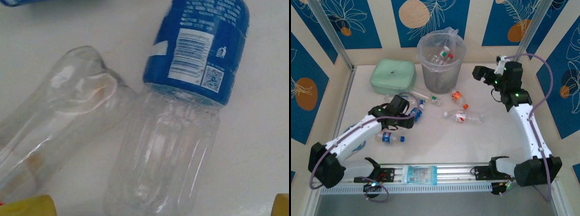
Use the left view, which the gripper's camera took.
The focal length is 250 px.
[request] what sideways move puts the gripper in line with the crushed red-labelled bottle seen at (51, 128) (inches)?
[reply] Left: 2.9 in.
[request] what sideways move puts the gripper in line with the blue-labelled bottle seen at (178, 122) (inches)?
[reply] Right: 0.4 in.
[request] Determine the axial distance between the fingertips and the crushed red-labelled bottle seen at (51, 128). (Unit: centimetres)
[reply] 7.5 cm.
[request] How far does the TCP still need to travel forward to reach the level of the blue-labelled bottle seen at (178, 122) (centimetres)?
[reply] 7.4 cm.
